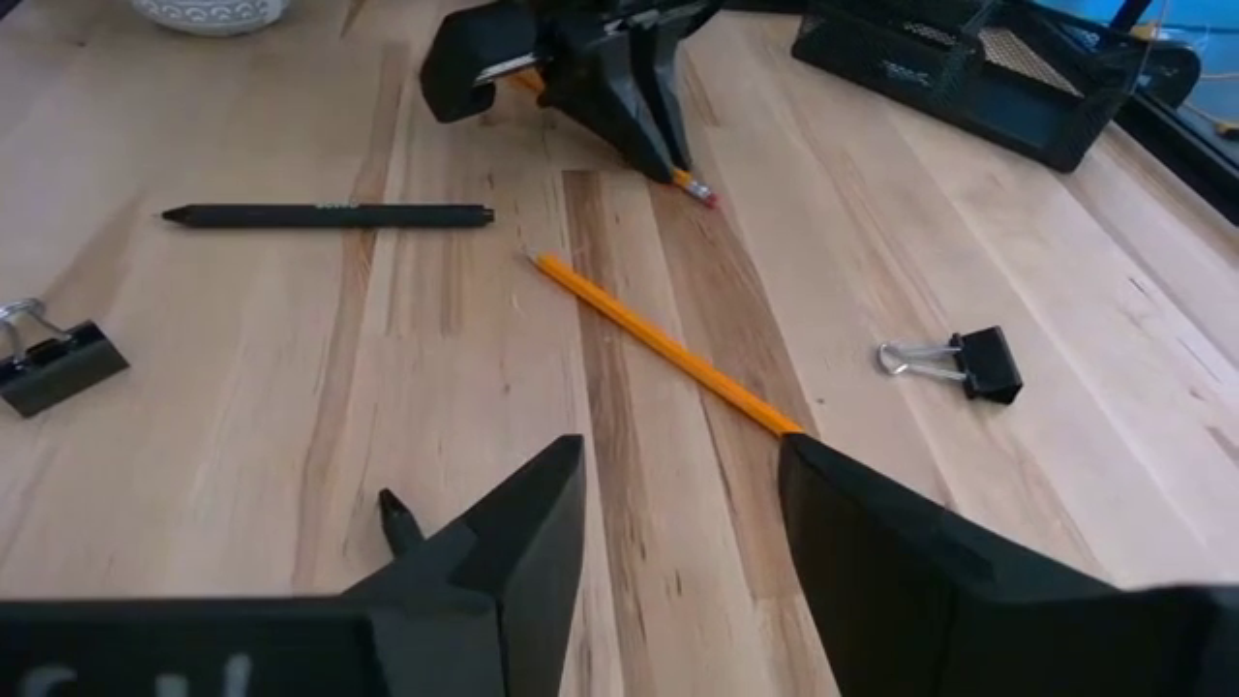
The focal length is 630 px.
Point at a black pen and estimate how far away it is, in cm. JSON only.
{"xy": [204, 213], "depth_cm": 26.9}
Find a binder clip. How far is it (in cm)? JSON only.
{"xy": [70, 361], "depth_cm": 21.0}
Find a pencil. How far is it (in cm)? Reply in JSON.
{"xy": [552, 268], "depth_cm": 27.6}
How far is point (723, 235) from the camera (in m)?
0.31
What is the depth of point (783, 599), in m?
0.20
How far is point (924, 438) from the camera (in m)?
0.24
